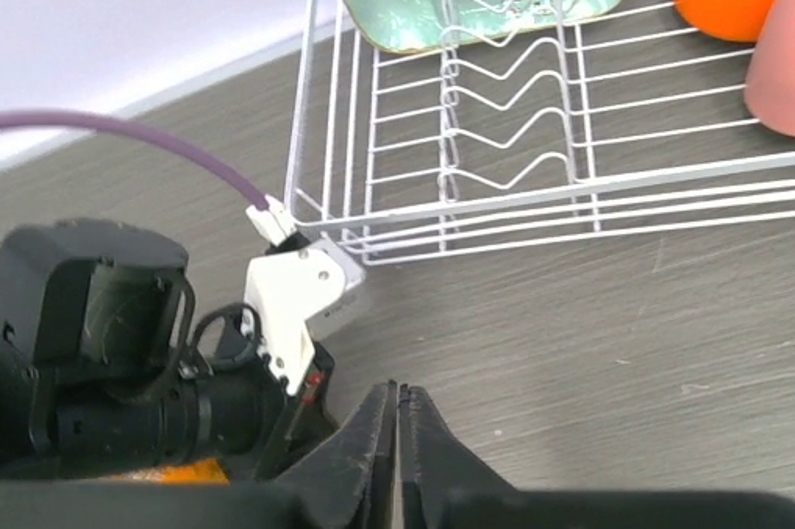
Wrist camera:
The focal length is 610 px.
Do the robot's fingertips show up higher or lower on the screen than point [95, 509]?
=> higher
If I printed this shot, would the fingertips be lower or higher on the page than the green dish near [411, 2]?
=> lower
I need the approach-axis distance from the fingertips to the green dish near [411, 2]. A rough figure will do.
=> 17 inches
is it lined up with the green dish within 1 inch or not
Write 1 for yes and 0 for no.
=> 0
